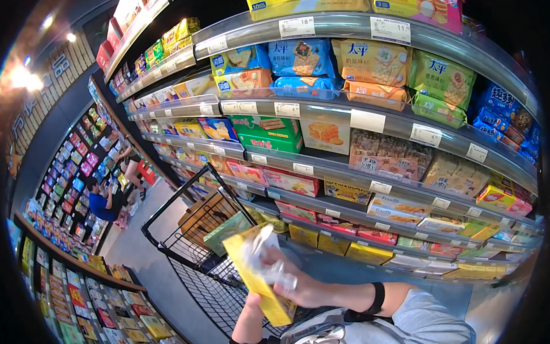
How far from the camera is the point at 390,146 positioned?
38.1cm

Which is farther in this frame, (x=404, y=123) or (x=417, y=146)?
(x=417, y=146)

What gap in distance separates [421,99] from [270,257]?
42.4 cm

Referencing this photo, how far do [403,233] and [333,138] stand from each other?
57.8 cm

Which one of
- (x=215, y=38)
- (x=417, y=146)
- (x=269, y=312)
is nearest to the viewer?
(x=269, y=312)

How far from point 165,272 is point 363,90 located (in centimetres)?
259.6

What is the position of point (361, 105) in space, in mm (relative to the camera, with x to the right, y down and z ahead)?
(182, -142, 329)

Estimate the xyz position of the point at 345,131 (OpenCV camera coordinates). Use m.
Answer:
(0.198, -0.114, 0.475)

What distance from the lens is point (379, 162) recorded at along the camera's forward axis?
1.422 feet

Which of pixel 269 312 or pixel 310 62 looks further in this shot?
pixel 310 62

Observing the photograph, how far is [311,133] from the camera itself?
538 mm

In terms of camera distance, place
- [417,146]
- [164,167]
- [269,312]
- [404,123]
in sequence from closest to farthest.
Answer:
1. [269,312]
2. [404,123]
3. [417,146]
4. [164,167]

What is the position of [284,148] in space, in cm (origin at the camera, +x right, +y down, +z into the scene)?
(3.1, -7.7, 57.8)

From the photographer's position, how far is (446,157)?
0.982 ft

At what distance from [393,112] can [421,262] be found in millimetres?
1142

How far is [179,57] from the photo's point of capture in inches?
16.11

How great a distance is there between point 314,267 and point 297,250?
282 mm

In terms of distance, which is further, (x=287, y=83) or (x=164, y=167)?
(x=164, y=167)

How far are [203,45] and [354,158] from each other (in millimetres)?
507

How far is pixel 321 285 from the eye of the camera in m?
0.27

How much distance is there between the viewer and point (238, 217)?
0.84m

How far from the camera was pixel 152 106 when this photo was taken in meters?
0.77

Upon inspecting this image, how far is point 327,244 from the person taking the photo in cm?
119.0
